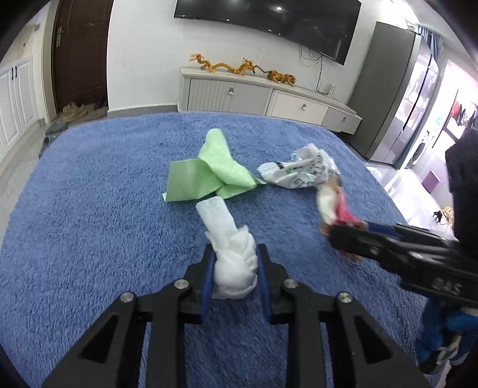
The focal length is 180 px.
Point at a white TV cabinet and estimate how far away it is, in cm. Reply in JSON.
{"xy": [269, 98], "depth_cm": 118.1}
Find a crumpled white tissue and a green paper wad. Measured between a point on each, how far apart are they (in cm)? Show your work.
Crumpled white tissue: at (233, 257), depth: about 9.9 cm
Green paper wad: at (206, 176), depth: about 14.4 cm
Gap in the image plane: about 5.6 cm
Depth gap = 14.4 - 9.9 = 4.5 cm
Straight-line distance = sqrt(gap in the image plane^2 + depth gap^2) = sqrt(5.6^2 + 4.5^2) = 7.2 cm
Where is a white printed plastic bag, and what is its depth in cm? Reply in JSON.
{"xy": [299, 175], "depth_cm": 18.2}
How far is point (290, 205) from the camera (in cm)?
18.2
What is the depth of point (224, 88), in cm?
103.3
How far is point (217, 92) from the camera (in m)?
1.041
